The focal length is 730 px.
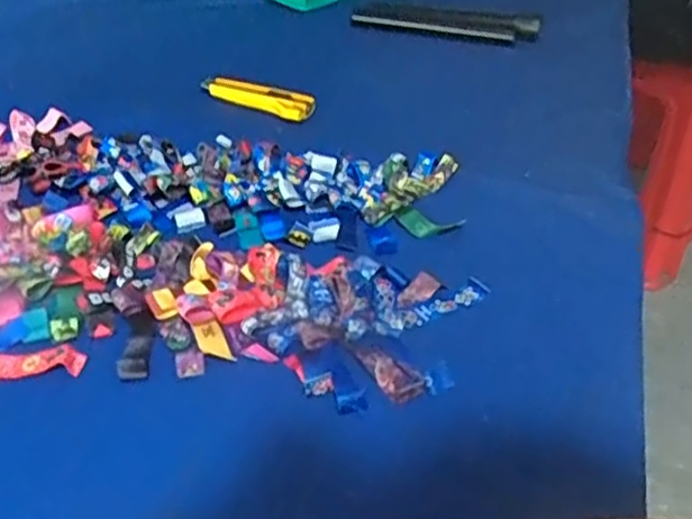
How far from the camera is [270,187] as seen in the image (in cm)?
69.0

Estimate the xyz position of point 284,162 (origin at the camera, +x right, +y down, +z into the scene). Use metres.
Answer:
(-0.059, -0.093, 0.705)

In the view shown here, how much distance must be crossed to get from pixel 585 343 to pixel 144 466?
1.076 feet

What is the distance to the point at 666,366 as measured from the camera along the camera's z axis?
1.513m

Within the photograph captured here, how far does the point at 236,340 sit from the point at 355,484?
142 millimetres

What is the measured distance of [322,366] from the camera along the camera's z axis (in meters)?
0.520

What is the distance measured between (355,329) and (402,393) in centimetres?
5.8

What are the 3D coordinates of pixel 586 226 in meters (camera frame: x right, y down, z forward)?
(0.210, -0.029, 0.640)

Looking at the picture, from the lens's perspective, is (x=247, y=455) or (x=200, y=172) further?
(x=200, y=172)

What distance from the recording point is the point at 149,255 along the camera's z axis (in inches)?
24.28

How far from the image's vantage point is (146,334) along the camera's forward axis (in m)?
0.553

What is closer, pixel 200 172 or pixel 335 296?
pixel 335 296

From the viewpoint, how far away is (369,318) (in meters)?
0.562

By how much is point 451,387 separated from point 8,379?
0.316 metres

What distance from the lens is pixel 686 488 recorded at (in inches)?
49.15

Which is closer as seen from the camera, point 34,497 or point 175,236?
point 34,497

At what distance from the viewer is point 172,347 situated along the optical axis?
21.69 inches

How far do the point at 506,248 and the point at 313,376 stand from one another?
0.218 m

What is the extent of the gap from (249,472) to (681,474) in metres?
1.036

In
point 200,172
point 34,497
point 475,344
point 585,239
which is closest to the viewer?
point 34,497

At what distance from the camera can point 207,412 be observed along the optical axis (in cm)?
51.5

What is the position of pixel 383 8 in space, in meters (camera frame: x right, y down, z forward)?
(0.050, -0.331, 0.968)

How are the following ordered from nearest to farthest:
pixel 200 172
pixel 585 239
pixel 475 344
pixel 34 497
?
pixel 34 497 → pixel 475 344 → pixel 585 239 → pixel 200 172
